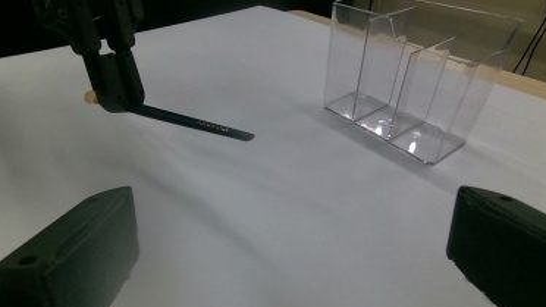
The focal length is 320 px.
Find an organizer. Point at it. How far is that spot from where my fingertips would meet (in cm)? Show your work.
Where the fingertips would meet: at (287, 194), depth ≈ 11.2 cm
Organizer: at (419, 50), depth ≈ 21.9 cm
Forward = object depth - fingertip depth = 21.9 - 11.2 = 10.7 cm
Right of the fingertips ≈ 9.9 cm
Down from the fingertips ≈ -9.3 cm
Total distance = √(forward² + right² + down²) = √(10.7² + 9.9² + (-9.3)²) = 17.3 cm
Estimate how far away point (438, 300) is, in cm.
17.0
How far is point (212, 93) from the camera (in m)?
0.36
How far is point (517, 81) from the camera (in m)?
0.41
